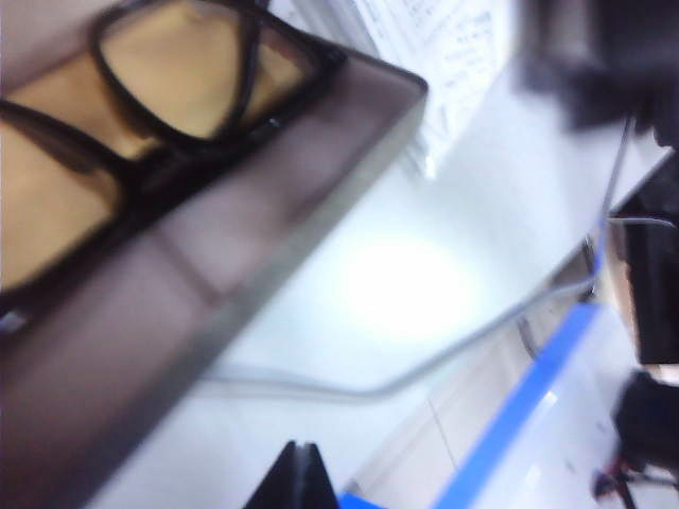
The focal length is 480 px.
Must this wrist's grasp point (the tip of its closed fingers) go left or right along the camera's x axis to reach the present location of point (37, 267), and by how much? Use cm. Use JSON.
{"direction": "left", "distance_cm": 6.4}

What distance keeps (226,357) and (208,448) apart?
29 mm

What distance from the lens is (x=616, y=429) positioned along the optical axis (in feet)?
1.121

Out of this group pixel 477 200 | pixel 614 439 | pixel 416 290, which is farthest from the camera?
pixel 614 439

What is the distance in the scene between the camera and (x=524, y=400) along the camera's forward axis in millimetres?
290

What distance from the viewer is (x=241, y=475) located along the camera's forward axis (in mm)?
164

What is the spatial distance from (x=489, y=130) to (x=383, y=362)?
13.5 cm

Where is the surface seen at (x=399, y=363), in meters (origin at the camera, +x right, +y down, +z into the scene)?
(0.023, 0.048, 0.213)

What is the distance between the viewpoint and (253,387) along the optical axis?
0.167 metres

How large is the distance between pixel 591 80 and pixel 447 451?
115.9 cm

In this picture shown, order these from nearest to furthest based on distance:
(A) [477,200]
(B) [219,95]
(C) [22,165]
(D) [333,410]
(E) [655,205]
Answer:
(C) [22,165], (B) [219,95], (D) [333,410], (A) [477,200], (E) [655,205]

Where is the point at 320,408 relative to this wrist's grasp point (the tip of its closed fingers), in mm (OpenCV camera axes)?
(-1, 21, 91)

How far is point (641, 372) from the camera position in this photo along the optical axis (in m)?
0.362

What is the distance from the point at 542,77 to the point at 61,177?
0.879ft

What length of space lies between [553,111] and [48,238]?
0.284 m

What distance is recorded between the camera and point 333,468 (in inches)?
7.45

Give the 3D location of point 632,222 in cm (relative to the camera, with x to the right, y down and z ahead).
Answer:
(70.4, -8.4, 120.0)

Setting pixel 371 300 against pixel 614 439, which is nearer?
pixel 371 300

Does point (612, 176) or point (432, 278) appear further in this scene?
point (612, 176)

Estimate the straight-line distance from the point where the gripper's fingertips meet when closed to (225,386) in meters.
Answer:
0.073

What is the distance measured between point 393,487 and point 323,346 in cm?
111.9

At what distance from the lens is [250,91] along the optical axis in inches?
5.85

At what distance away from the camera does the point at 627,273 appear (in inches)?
51.86

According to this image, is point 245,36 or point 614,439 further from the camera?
point 614,439

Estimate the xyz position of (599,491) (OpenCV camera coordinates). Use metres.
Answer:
(0.172, 0.161, 0.330)

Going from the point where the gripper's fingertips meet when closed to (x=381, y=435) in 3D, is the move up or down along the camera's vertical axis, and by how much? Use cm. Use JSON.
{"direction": "down", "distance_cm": 3.9}

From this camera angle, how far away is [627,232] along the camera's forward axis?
1.268 m
